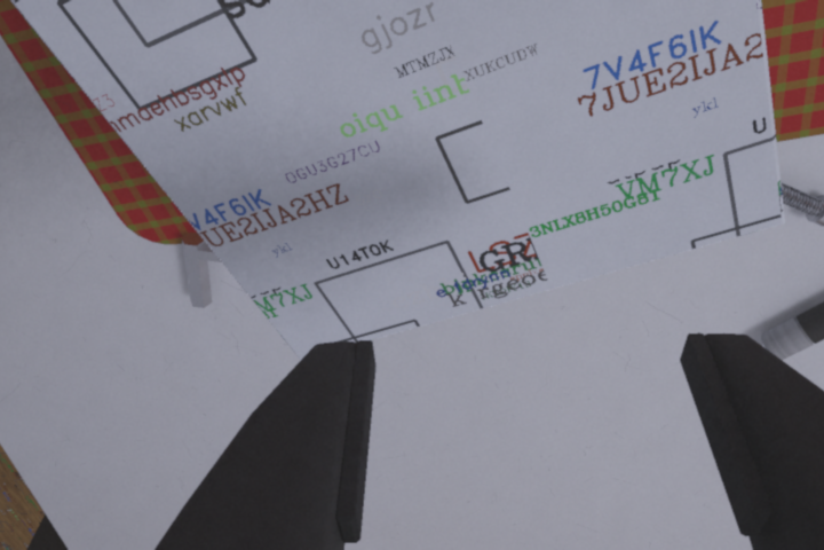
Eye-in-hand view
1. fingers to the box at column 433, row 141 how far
5.1 cm.
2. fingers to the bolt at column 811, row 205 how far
16.6 cm.
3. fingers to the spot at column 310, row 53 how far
6.4 cm.
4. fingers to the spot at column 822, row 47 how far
15.4 cm.
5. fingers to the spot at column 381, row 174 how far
5.5 cm.
